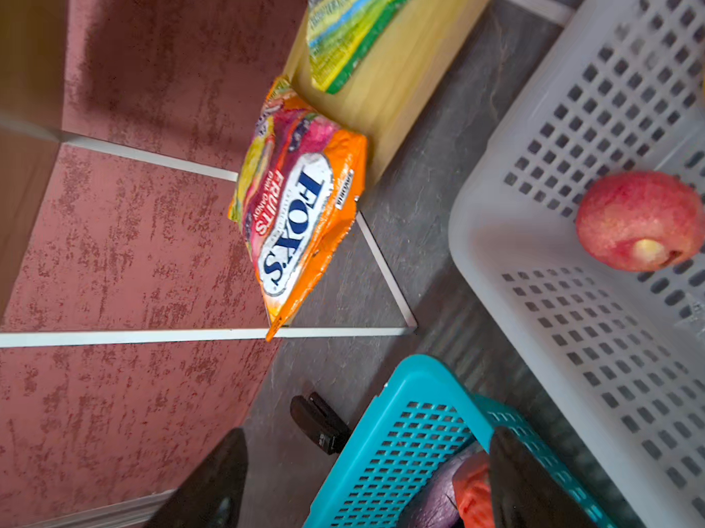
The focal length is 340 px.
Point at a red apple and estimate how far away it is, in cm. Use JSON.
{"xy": [642, 223], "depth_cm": 17.9}
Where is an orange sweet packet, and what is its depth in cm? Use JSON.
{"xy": [303, 174], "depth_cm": 21.0}
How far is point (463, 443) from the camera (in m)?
0.29
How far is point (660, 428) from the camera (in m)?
0.15
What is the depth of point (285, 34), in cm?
37.9
